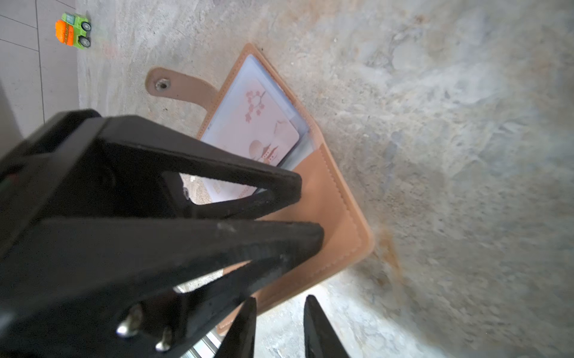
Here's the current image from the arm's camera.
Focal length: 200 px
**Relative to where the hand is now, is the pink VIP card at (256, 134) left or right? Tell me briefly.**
Should be left.

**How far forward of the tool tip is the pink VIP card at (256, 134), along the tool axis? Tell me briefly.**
90 millimeters forward.

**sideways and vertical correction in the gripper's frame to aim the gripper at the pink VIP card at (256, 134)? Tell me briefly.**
Go 18 millimeters left and 55 millimeters up.

